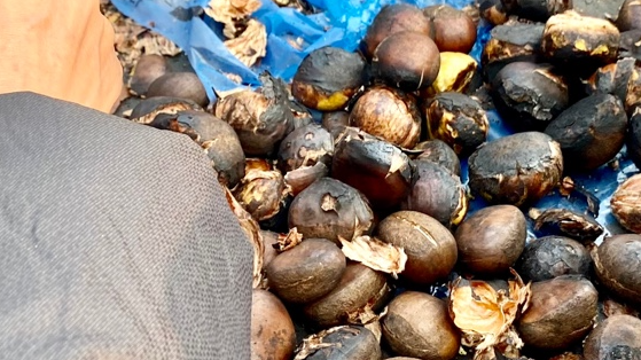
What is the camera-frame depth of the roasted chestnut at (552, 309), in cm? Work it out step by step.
Edges: (517, 318), (596, 317)
Real size parallel to the image plane ≈ 2.7 cm
Apparent size = sqrt((596 - 517)^2 + (318 - 317)^2) = 79 px
Focal length ≈ 1310 px
Distance = focal length * real size / apparent size = 1310 * 2.7 / 79 = 44.8 cm
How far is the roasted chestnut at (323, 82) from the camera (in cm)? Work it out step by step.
Edges: (292, 79), (366, 79)
Real size parallel to the image plane ≈ 3.2 cm
Apparent size = 366 - 292 = 74 px
Distance = focal length * real size / apparent size = 1310 * 3.2 / 74 = 56.6 cm
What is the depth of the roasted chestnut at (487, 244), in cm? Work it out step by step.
Edges: (455, 239), (527, 239)
Real size parallel to the image plane ≈ 2.6 cm
Apparent size = 527 - 455 = 72 px
Distance = focal length * real size / apparent size = 1310 * 2.6 / 72 = 47.3 cm
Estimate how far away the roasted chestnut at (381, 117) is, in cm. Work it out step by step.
Edges: (352, 104), (421, 134)
Real size parallel to the image plane ≈ 3.0 cm
Apparent size = sqrt((421 - 352)^2 + (134 - 104)^2) = 75 px
Distance = focal length * real size / apparent size = 1310 * 3.0 / 75 = 52.4 cm
